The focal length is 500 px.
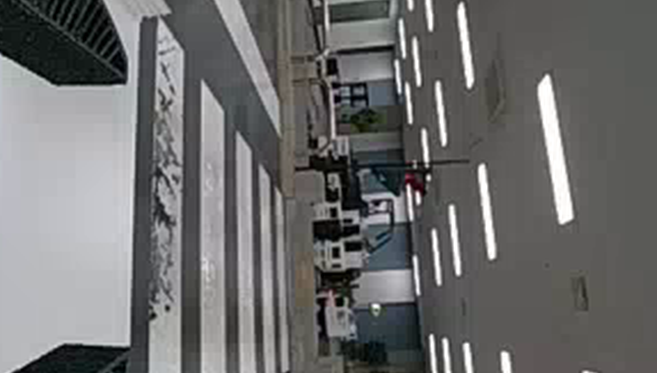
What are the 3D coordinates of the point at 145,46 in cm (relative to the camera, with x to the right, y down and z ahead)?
(-93.7, -71.2, 254.2)

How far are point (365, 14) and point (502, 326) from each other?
9.549 metres

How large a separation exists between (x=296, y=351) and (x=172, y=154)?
4372mm

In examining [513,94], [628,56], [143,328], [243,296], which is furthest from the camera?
[513,94]

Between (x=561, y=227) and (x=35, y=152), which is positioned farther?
(x=561, y=227)

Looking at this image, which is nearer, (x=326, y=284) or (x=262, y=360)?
(x=262, y=360)

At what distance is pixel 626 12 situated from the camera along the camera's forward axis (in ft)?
10.167

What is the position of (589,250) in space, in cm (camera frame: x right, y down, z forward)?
(193.1, 47.9, 371.5)

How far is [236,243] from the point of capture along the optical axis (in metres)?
4.047

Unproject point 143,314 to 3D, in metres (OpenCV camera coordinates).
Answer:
(-0.860, 0.594, 2.243)

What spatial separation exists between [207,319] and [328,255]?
20.602 ft

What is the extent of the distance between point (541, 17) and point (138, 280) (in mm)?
3988

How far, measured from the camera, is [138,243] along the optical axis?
7.403ft

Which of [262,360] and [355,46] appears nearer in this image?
[262,360]

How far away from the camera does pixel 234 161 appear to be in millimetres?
4219

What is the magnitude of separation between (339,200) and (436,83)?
2.835 m

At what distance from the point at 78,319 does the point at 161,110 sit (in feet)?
7.781

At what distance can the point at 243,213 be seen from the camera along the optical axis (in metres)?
4.379

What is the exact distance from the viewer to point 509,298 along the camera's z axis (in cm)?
581.0

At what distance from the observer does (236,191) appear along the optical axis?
419.4 cm

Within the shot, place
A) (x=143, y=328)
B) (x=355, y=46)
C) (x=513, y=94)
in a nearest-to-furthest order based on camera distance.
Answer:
1. (x=143, y=328)
2. (x=513, y=94)
3. (x=355, y=46)

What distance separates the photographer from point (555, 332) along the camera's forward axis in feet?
14.507

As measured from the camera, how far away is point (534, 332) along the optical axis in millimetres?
4969
